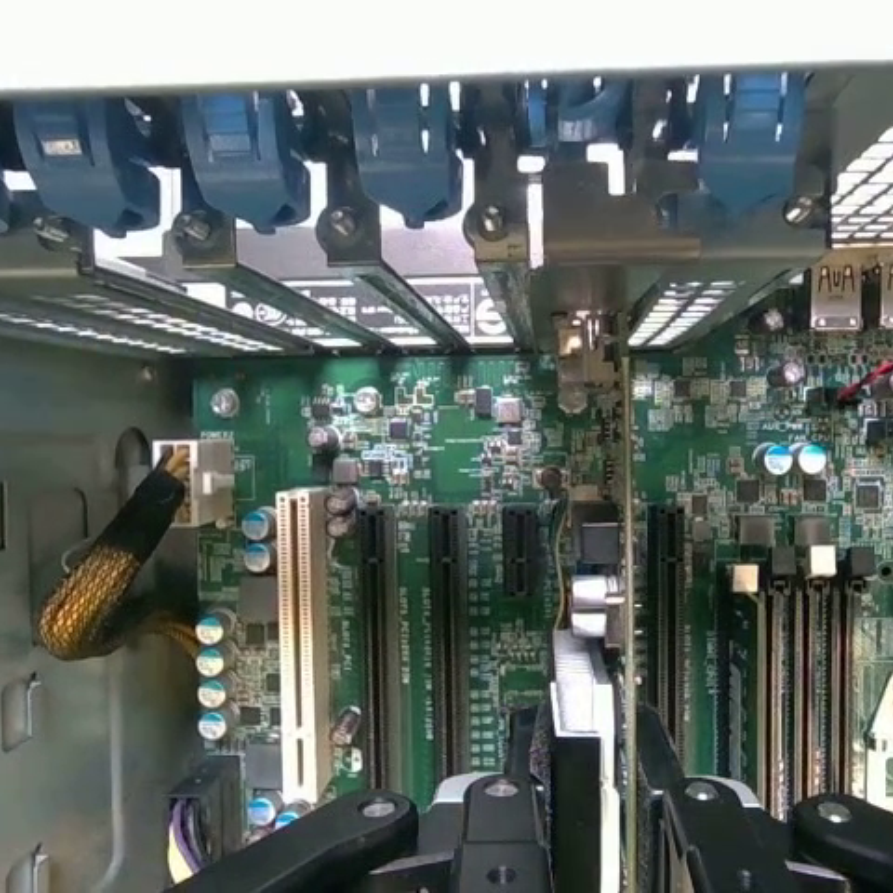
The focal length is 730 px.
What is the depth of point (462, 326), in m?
0.189
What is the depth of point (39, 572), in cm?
16.1
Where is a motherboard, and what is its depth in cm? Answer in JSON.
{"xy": [864, 486], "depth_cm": 20.5}
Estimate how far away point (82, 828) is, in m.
0.174
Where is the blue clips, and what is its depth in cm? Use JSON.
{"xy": [397, 147], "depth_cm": 8.5}
